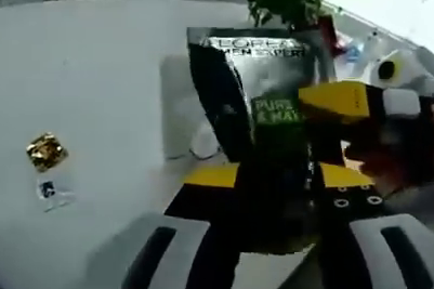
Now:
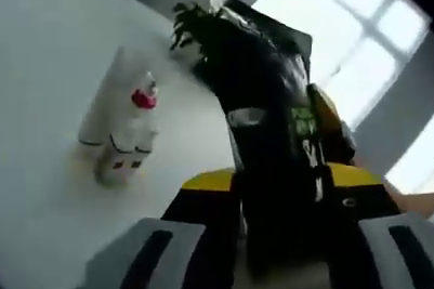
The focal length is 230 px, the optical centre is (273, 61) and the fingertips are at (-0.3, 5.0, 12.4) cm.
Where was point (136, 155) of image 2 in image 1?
[222, 156]
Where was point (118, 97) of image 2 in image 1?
[183, 107]
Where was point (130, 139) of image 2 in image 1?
[208, 143]
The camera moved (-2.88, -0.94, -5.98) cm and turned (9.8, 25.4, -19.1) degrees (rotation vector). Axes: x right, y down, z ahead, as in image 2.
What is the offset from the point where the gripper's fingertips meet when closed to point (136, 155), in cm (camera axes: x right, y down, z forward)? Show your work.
Same point in image 1: (222, 156)
Lens distortion: too large to triangulate
Depth ≈ 24.4 cm
Right of the camera ≈ -17.9 cm
Down from the camera ≈ 12.3 cm
Offset = (right, down, depth) − fingertips = (-17.9, 12.3, 24.4) − (-0.3, 5.0, 12.4) = (-17.6, 7.3, 12.0) cm
Would closing now pinch that exact spot? no
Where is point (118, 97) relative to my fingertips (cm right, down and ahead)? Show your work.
Same point in image 1: (183, 107)
Lens distortion: too large to triangulate
Depth ≈ 22.9 cm
Right of the camera ≈ -18.7 cm
Down from the camera ≈ 4.4 cm
Offset = (right, down, depth) − fingertips = (-18.7, 4.4, 22.9) − (-0.3, 5.0, 12.4) = (-18.4, -0.6, 10.5) cm
Would closing now pinch that exact spot? no
